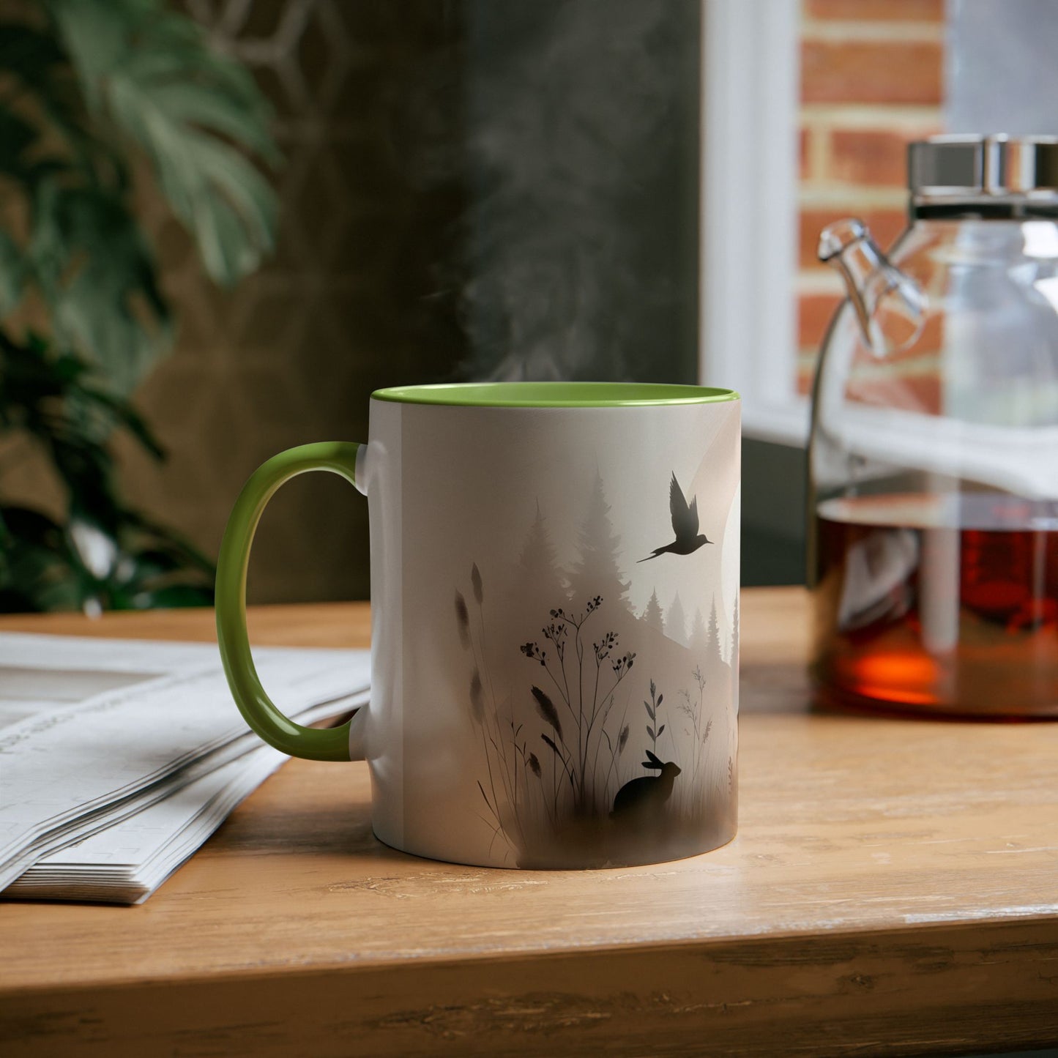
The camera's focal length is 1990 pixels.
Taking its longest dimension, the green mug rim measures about 83 mm.
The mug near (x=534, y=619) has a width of 98 mm.
